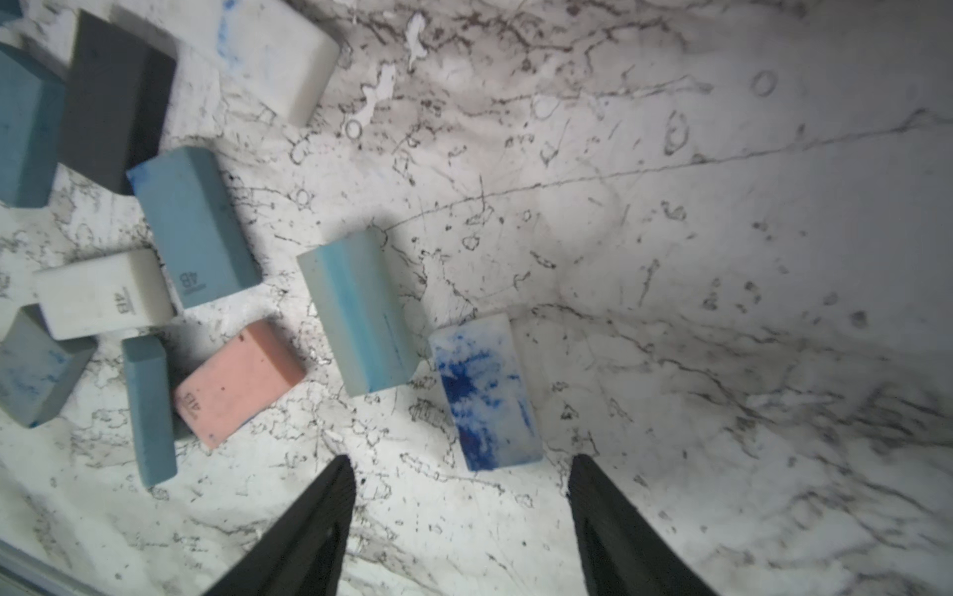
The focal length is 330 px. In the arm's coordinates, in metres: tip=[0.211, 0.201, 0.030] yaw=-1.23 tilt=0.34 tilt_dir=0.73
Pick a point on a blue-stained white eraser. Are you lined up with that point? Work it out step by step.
Blue-stained white eraser: at (485, 392)
Where the gripper would land: (471, 450)
Offset right in the picture ≈ 0.004 m
Offset up in the picture ≈ 0.019 m
Picture right, in the arm's axes = (cos(yaw), sin(yaw)) = (cos(-1.23), sin(-1.23)) = (0.334, -0.942)
Picture up, in the arm's axes = (-sin(yaw), cos(yaw)) = (0.942, 0.334)
Move = offset right · picture right + offset up · picture up = 0.004 · (0.334, -0.942) + 0.019 · (0.942, 0.334) = (0.019, 0.003) m
Target = tip + move = (0.211, 0.201) + (0.019, 0.003) = (0.230, 0.204) m
Length of the move = √(0.019² + 0.003²) = 0.019 m
Lined up (within 0.02 m)? 0.019 < 0.02, so yes
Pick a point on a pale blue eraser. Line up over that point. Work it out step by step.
Pale blue eraser: at (359, 315)
Where the gripper would land: (471, 450)
Offset right in the picture ≈ -0.033 m
Offset up in the picture ≈ 0.041 m
Picture right, in the arm's axes = (cos(yaw), sin(yaw)) = (cos(-1.23), sin(-1.23)) = (0.334, -0.942)
Picture up, in the arm's axes = (-sin(yaw), cos(yaw)) = (0.942, 0.334)
Move = offset right · picture right + offset up · picture up = -0.033 · (0.334, -0.942) + 0.041 · (0.942, 0.334) = (0.028, 0.045) m
Target = tip + move = (0.211, 0.201) + (0.028, 0.045) = (0.239, 0.246) m
Length of the move = √(0.028² + 0.045²) = 0.053 m
Lined up before the move (within 0.02 m)? 0.053 ≥ 0.02, so no
